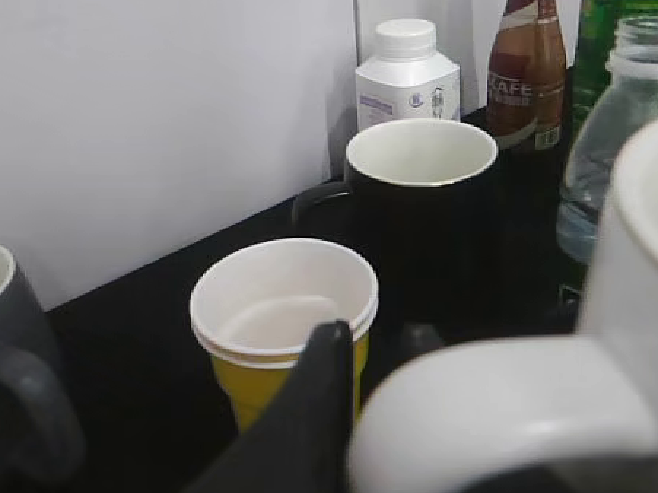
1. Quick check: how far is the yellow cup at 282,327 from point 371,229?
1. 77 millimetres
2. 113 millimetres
1. 77 millimetres
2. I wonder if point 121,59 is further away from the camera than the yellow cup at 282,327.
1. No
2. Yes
2. Yes
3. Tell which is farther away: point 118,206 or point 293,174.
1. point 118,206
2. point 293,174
2. point 293,174
